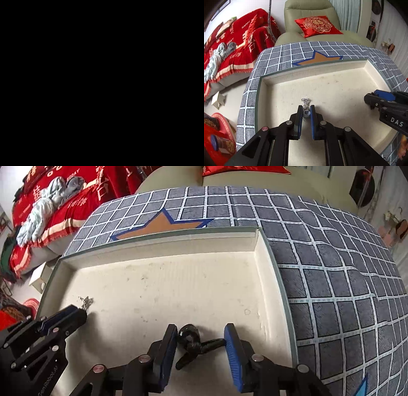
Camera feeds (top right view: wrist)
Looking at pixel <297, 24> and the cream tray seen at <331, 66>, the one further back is pixel <297, 24>.
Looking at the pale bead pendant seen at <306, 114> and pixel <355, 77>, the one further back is pixel <355, 77>.
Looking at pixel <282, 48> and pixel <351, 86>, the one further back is pixel <282, 48>.
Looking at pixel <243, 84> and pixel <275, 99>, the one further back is pixel <243, 84>.
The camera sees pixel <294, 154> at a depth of 3.5 inches.
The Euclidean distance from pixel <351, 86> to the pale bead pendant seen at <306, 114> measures 4.6 inches.
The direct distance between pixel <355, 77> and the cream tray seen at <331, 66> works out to 2.8 inches.
